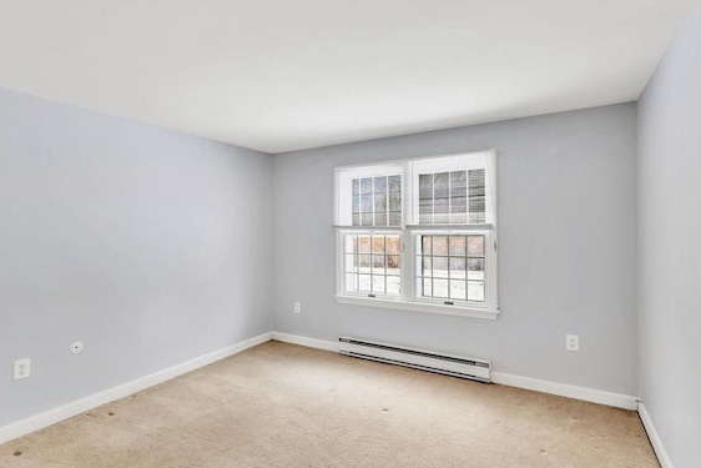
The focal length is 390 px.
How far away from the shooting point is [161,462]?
2.30m

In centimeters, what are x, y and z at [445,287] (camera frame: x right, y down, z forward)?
(91, 51, 371)

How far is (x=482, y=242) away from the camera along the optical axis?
138 inches

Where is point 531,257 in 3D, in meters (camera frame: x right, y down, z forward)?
(1.51, 0.19, 3.26)

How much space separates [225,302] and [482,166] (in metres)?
2.92

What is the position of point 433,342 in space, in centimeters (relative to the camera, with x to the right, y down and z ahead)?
(79, 102, 372)

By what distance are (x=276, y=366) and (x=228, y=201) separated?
1778 mm

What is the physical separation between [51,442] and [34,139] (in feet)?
6.58

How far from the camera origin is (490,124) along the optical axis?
3391 millimetres

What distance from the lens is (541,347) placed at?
3237 millimetres

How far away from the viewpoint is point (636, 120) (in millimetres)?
2842

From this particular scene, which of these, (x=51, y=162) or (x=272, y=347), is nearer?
(x=51, y=162)

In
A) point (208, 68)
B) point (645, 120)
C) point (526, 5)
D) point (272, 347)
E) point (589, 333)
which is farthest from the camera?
point (272, 347)

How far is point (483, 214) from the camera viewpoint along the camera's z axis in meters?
3.46

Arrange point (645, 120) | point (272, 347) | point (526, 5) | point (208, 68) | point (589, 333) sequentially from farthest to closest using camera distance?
1. point (272, 347)
2. point (589, 333)
3. point (645, 120)
4. point (208, 68)
5. point (526, 5)

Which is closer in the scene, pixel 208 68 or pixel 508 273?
pixel 208 68

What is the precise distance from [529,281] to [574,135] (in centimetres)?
123

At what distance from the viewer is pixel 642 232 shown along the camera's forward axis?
269 cm

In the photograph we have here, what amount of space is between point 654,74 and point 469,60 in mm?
1174

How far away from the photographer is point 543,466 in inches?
89.0

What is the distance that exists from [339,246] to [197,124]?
6.19ft

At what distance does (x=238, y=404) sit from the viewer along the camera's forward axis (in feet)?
9.96

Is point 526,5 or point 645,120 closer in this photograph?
point 526,5
